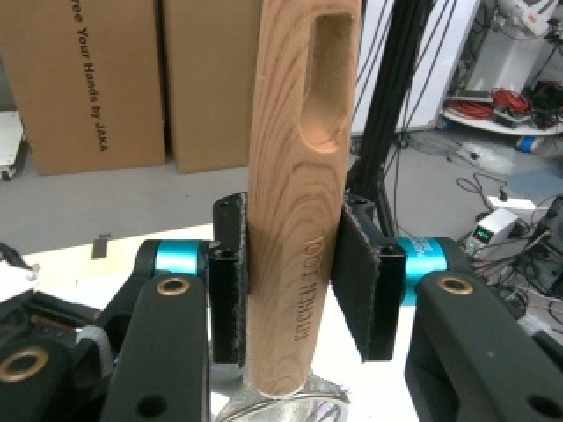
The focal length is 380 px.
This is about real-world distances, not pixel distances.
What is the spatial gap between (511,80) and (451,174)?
102.5cm

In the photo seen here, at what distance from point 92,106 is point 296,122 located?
1.83 m

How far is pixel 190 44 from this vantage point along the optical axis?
5.151ft

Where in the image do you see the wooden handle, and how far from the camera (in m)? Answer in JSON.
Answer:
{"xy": [299, 203], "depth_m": 0.092}

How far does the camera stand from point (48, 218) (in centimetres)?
153.0

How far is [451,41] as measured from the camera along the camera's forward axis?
2.28m

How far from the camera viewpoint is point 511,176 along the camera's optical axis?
7.513 feet

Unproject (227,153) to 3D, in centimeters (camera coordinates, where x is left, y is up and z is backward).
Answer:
(28.1, 29.7, -197.2)

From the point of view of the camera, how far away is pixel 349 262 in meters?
0.10

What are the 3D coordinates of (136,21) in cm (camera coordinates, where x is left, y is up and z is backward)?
(59.2, 77.3, -150.8)

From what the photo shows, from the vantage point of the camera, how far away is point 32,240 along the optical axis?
1.42 m

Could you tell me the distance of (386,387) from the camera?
434 mm

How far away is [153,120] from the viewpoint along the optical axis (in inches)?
70.67

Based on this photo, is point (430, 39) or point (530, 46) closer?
point (430, 39)

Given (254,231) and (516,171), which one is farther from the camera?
(516,171)

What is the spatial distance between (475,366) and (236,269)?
0.149ft

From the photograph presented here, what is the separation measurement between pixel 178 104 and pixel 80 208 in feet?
2.09

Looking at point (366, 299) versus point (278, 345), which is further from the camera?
point (278, 345)
